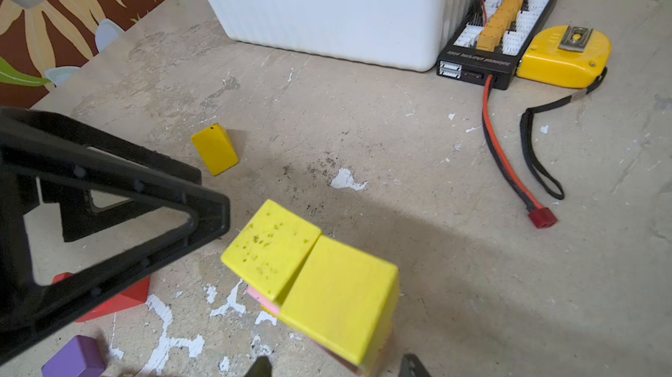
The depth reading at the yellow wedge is 282 mm.
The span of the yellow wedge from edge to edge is 31 mm.
